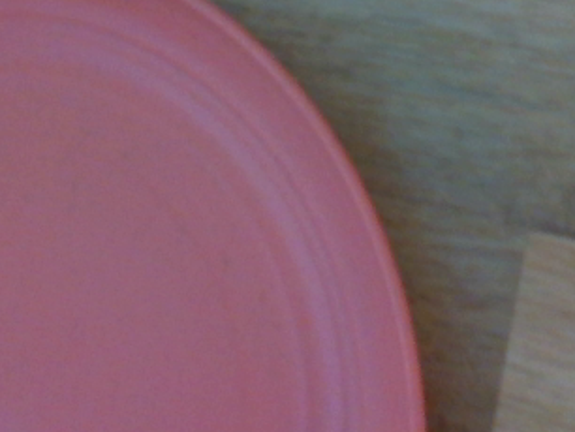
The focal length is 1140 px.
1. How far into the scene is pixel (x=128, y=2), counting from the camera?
23.0 centimetres
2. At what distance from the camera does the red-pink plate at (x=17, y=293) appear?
24.9 centimetres
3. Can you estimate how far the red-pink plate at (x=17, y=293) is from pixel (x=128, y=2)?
6.9 centimetres
